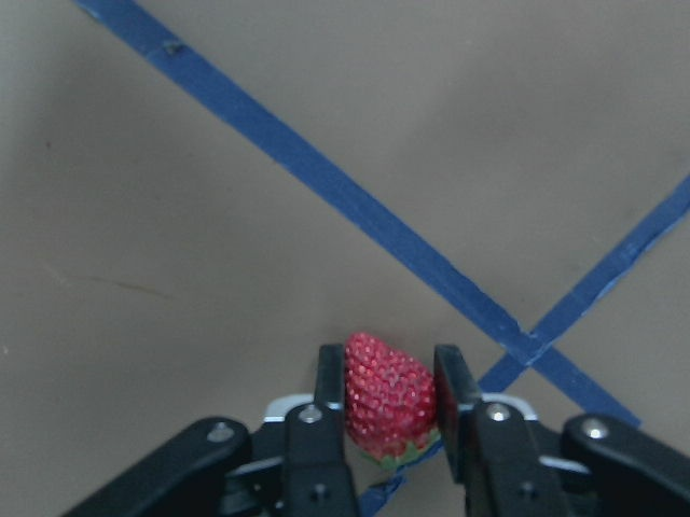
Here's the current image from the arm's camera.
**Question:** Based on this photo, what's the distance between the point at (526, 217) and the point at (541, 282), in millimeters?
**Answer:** About 22 millimeters

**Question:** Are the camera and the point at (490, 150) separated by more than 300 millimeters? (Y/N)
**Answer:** N

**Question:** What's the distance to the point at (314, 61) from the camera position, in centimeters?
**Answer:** About 13.5 centimeters

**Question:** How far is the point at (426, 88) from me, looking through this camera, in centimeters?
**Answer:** About 13.9 centimeters

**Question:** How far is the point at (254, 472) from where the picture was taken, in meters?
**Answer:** About 0.101 meters

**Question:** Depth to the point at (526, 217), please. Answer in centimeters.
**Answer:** About 15.2 centimeters

